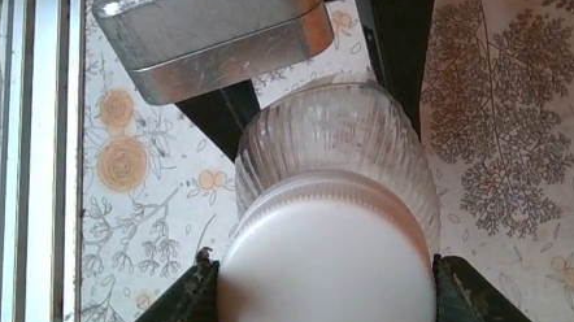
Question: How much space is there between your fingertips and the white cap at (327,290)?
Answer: 1.1 centimetres.

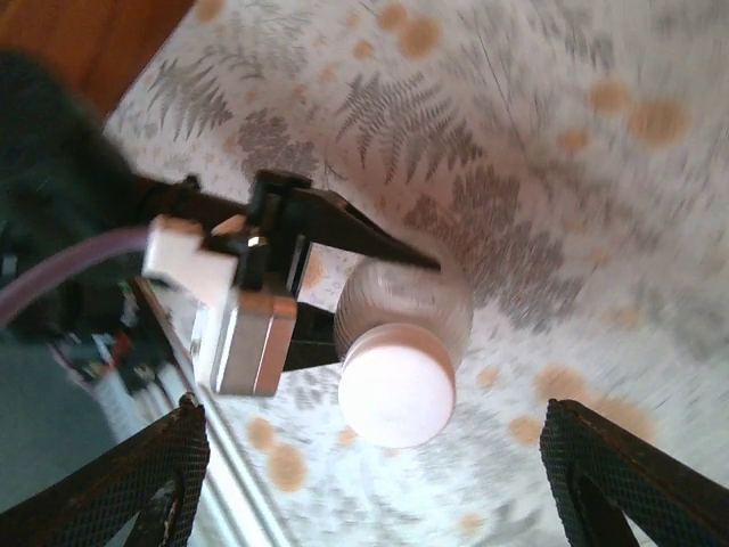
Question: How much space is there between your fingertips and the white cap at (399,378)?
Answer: 4.9 centimetres.

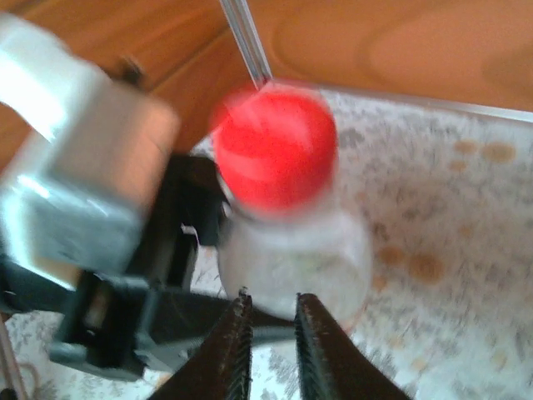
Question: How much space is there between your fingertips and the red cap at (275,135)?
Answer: 5.3 centimetres.

